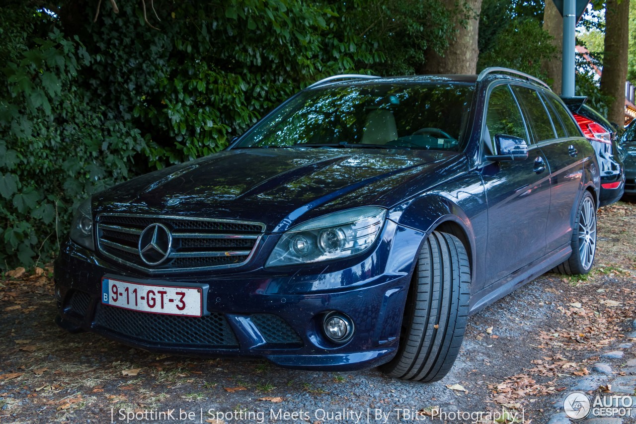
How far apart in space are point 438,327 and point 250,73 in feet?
17.5

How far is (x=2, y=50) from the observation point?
5.57 meters

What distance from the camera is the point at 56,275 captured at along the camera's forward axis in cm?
334

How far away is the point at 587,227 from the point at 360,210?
11.3ft

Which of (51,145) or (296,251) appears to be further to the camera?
(51,145)

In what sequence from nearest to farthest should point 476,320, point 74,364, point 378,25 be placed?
1. point 74,364
2. point 476,320
3. point 378,25

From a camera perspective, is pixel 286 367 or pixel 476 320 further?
pixel 476 320

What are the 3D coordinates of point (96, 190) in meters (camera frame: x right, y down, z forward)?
(-2.09, -0.21, 6.22)

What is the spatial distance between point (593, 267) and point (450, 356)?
3452 millimetres

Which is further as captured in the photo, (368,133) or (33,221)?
(33,221)

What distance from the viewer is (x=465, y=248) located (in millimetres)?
3379

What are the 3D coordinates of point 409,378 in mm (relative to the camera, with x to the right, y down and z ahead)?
(441, 799, 3172)

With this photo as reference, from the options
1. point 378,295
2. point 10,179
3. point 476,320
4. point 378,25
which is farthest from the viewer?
point 378,25

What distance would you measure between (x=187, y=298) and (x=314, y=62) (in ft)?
18.8

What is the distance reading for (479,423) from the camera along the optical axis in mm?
2904

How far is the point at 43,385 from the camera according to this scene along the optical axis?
125 inches

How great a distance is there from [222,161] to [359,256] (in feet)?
4.51

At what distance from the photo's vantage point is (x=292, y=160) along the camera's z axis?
3.59m

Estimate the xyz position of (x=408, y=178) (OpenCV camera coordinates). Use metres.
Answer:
(0.43, -0.16, 3.11)

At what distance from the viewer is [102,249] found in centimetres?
315

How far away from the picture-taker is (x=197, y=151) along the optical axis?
725cm

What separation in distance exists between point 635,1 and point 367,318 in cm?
2236

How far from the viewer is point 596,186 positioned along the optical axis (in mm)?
5625
